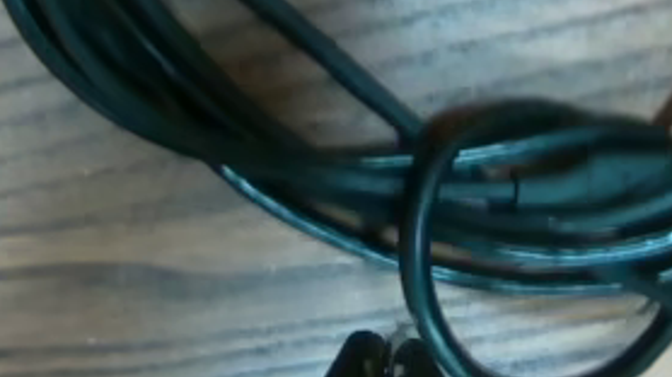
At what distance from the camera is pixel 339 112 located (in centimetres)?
13.9

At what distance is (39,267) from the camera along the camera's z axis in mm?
144

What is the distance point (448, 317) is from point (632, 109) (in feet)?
0.169

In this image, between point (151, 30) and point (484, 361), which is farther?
point (484, 361)

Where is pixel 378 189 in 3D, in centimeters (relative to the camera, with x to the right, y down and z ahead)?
(0.8, 0.0, 13.8)

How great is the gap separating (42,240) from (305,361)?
5.2 centimetres

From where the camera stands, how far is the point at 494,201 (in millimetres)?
139

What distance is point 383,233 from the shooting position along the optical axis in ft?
0.471

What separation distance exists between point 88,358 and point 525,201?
0.273 ft

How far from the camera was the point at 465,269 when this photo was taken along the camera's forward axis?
0.144 metres

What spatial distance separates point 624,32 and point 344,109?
5.3 centimetres

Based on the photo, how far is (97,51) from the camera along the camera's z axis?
0.429 ft

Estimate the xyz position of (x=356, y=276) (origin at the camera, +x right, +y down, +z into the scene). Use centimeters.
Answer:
(0.4, 1.6, 14.7)

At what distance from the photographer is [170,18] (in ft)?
0.433

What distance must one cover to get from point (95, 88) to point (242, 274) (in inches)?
1.64

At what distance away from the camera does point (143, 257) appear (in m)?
0.144

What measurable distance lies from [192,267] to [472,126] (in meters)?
0.056

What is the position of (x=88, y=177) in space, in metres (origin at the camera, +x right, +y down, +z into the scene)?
(-0.043, -0.002, 0.140)

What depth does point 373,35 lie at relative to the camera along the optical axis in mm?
136
